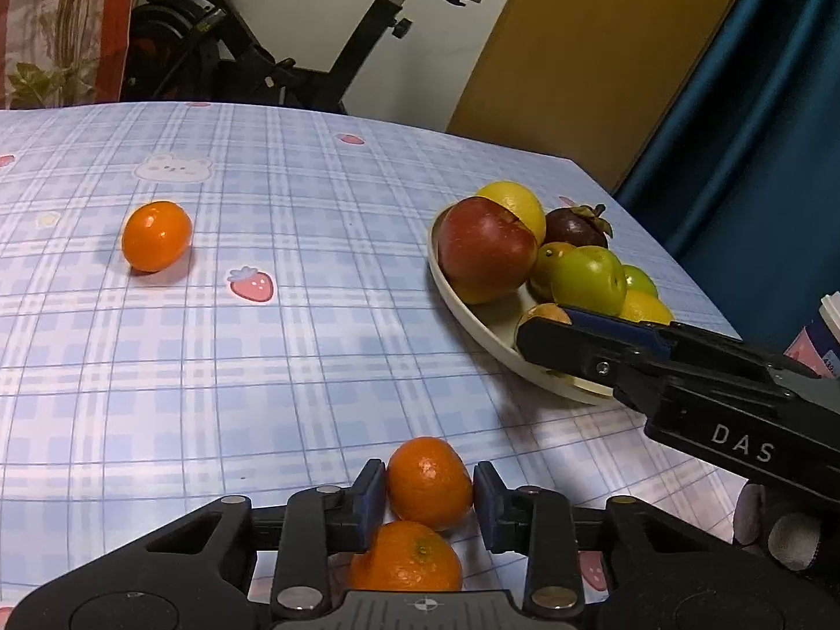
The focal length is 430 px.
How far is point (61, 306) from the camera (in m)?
0.159
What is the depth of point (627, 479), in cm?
22.1
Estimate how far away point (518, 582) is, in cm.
16.2
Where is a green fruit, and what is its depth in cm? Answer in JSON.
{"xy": [587, 278], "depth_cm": 22.1}
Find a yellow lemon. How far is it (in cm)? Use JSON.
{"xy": [510, 194], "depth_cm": 27.6}
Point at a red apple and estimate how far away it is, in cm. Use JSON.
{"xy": [487, 252], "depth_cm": 21.8}
